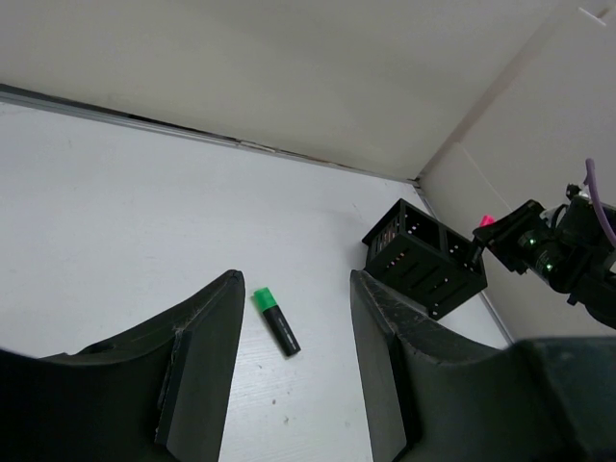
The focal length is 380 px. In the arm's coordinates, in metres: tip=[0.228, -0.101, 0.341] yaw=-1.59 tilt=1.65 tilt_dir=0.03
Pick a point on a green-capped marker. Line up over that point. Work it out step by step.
Green-capped marker: pixel (266, 302)
Going straight down, the gripper lands: below the image
Offset right in the image: about 0.101 m
Offset up in the image: about 0.215 m
Image right, in the arm's axes = (cos(yaw), sin(yaw)) = (cos(-1.59), sin(-1.59)) = (-0.019, -1.000)
Image up, in the arm's axes = (-sin(yaw), cos(yaw)) = (1.000, -0.019)
Move = offset right * image right + offset up * image up = 0.101 * (-0.019, -1.000) + 0.215 * (1.000, -0.019) = (0.213, -0.105) m
Goal = tip + move = (0.228, -0.101) + (0.213, -0.105) = (0.441, -0.206) m
Distance to move = sqrt(0.213^2 + (-0.105)^2) = 0.237 m
Lined up already (within 0.02 m)? 0.237 >= 0.02, so no
